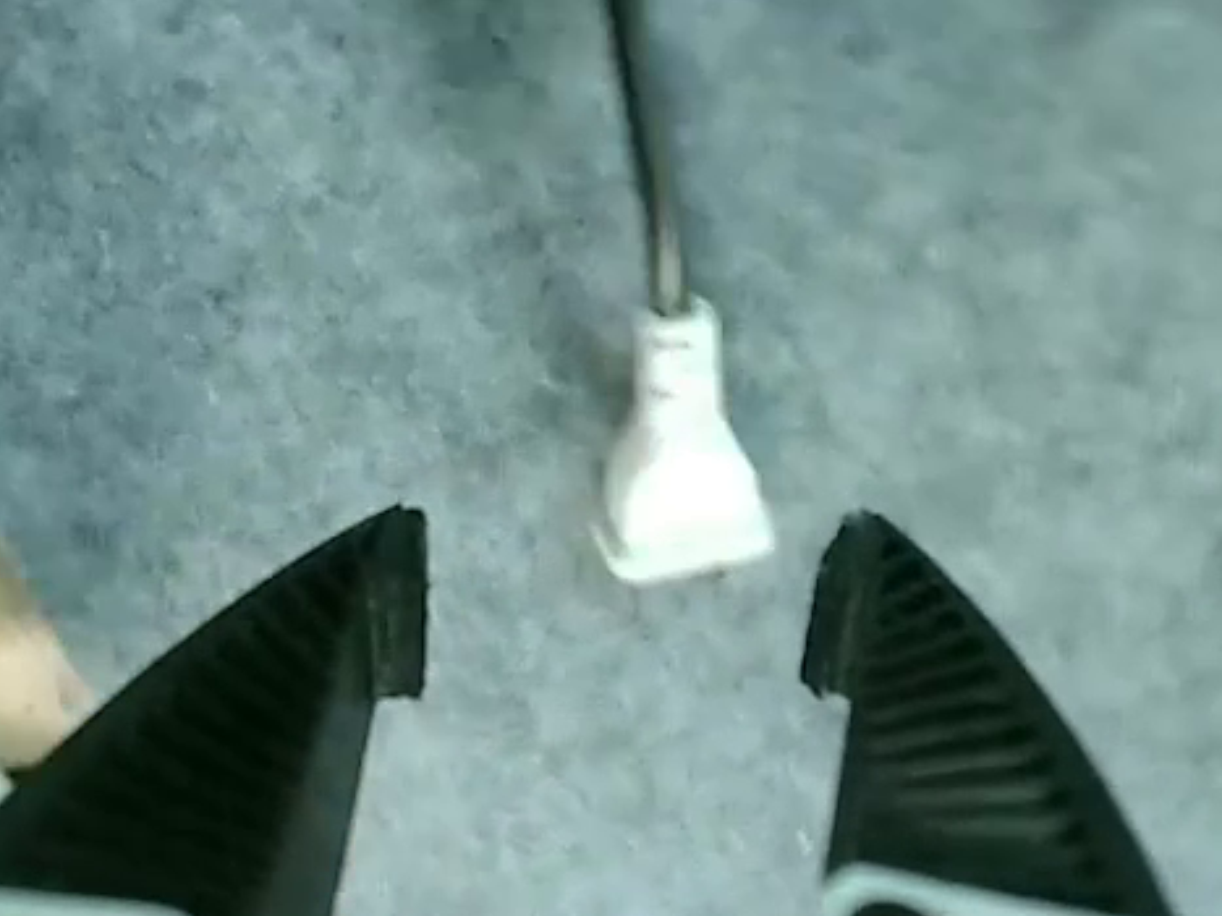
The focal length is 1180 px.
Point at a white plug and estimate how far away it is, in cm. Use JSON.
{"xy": [681, 485], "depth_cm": 16.0}
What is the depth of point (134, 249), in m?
0.16
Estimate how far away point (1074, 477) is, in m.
0.17
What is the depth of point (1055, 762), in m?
0.09
